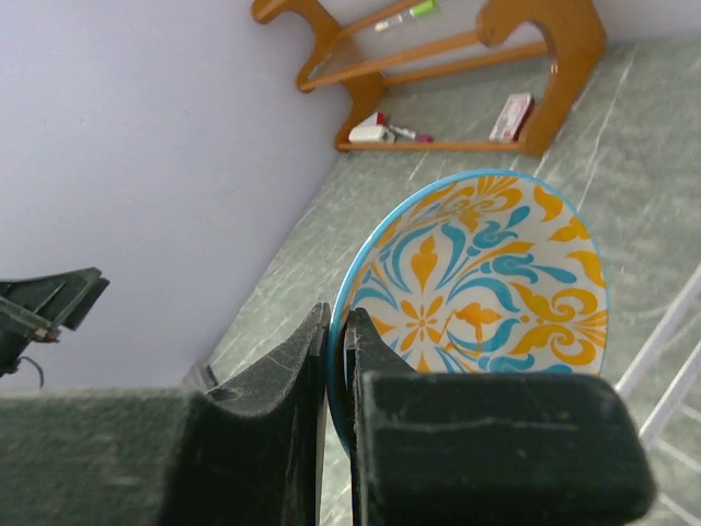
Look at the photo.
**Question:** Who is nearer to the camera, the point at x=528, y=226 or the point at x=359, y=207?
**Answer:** That would be the point at x=528, y=226.

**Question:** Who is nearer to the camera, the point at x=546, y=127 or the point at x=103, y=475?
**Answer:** That would be the point at x=103, y=475.

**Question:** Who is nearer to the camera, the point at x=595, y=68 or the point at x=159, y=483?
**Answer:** That would be the point at x=159, y=483.

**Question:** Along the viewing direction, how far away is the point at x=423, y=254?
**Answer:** The point at x=423, y=254 sits about 0.172 meters away.

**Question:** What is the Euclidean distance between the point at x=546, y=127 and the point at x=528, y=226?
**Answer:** Just about 0.398 meters.

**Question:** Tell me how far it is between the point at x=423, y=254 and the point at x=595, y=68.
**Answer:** About 0.497 meters.

